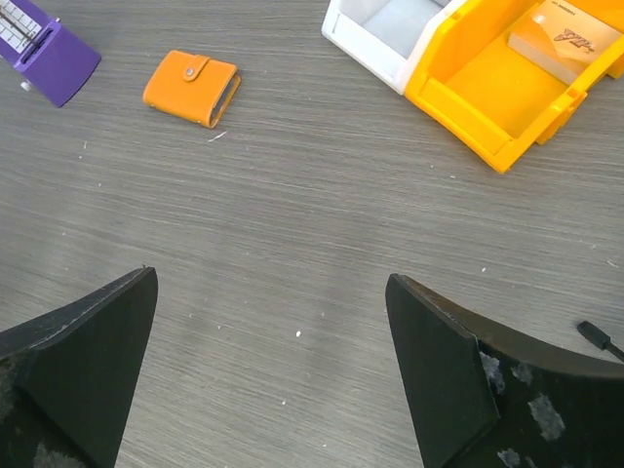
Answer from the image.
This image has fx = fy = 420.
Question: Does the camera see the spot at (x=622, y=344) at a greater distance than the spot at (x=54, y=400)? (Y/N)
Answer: Y

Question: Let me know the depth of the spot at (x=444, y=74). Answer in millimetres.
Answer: 418 millimeters

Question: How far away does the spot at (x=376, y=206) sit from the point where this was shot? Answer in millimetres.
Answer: 415 millimeters

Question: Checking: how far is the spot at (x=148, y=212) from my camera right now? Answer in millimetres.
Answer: 467 millimeters

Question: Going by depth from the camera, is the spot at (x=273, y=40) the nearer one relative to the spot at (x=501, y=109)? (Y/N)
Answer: N

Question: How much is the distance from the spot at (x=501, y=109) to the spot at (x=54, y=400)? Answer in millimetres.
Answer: 434 millimeters

